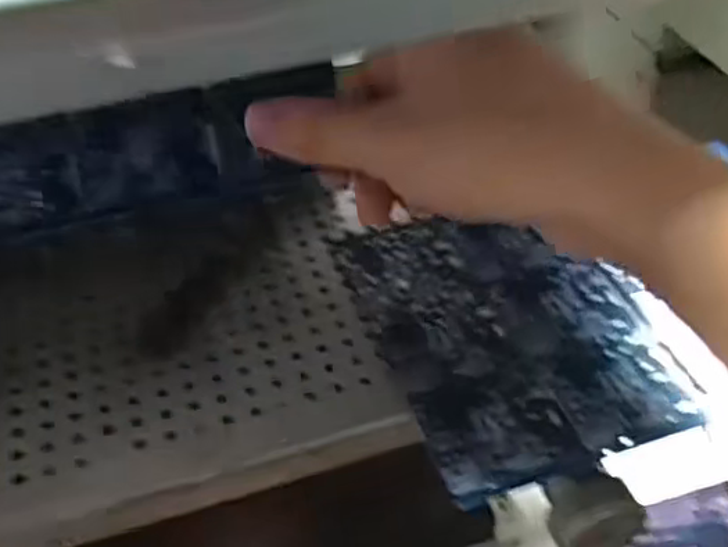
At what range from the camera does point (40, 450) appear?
28.4 cm

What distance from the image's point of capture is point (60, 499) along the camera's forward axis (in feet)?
0.89

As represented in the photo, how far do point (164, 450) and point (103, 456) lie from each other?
0.02 meters

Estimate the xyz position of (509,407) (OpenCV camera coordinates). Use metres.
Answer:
(0.050, 0.046, 0.288)

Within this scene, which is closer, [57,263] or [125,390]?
[125,390]

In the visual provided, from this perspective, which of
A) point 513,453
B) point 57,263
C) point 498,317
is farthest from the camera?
point 57,263

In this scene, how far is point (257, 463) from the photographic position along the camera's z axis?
0.28 m

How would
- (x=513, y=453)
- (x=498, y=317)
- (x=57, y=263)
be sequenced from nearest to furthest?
(x=513, y=453) → (x=498, y=317) → (x=57, y=263)

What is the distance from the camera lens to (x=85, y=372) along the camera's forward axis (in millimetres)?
310

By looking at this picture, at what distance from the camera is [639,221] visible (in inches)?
8.43

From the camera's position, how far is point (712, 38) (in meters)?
0.94

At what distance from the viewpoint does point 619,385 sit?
29.4cm

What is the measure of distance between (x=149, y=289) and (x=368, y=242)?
0.09 m

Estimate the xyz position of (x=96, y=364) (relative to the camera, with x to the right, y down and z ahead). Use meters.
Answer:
(-0.100, 0.034, 0.314)

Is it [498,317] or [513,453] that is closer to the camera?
[513,453]

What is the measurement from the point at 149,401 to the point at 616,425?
0.16 m

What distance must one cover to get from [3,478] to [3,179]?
0.10 meters

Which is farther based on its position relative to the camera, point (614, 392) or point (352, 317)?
point (352, 317)

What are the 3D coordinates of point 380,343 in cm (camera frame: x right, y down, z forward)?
(0.6, 2.6, 31.3)

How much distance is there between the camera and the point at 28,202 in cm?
29.4

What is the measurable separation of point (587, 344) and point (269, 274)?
128mm

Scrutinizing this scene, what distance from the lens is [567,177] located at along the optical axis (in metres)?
0.22
